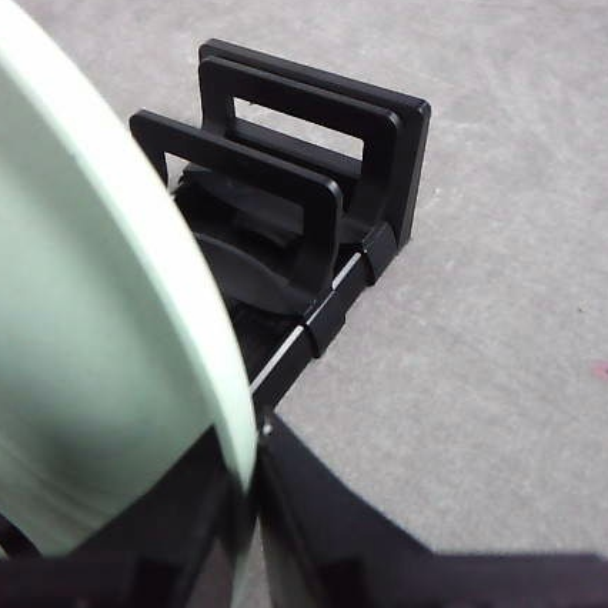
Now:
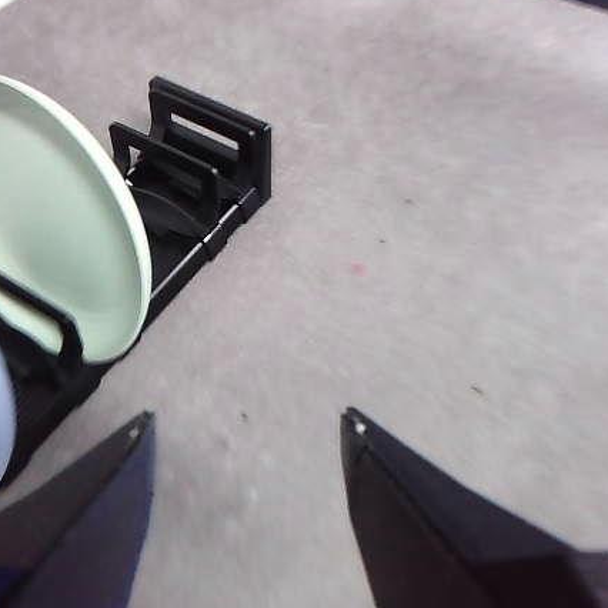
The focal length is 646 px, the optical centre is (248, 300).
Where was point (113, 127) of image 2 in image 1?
[139, 119]
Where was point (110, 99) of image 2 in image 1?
[136, 101]
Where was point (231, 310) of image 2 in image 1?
[369, 460]
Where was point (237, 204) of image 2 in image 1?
[360, 253]
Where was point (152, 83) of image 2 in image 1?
[203, 50]
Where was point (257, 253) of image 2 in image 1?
[402, 341]
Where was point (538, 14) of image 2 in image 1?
out of view
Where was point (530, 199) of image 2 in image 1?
out of view
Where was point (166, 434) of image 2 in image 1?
out of view
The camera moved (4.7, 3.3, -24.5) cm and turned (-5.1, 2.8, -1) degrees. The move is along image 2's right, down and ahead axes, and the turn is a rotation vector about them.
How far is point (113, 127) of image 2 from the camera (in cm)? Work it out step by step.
Same point in image 1: (139, 119)
Lens distortion: small
Without the rotation = (139, 119) rotated by (5.1, -2.8, 1) degrees = (106, 51)
Parallax in y = 51 - 127 = -76 px
Pixels from centre = 51 - 300 = -249 px
Depth = (focal length * move down - pixels from centre * move ahead) / parallax = (646 * 3.3 - (-249) * (-24.5)) / (-76) = (2131.8 - 6100.5) / (-76) = -3968.7 / (-76) = 52.2 cm
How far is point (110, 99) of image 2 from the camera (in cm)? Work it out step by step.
Same point in image 1: (136, 101)
Lens distortion: small
Without the rotation = (136, 101) rotated by (5.1, -2.8, 1) degrees = (103, 31)
Parallax in y = 31 - 99 = -68 px
Pixels from centre = 31 - 300 = -269 px
Depth = (focal length * move down - pixels from centre * move ahead) / parallax = (646 * 3.3 - (-269) * (-24.5)) / (-68) = (2131.8 - 6590.5) / (-68) = -4458.7 / (-68) = 65.6 cm
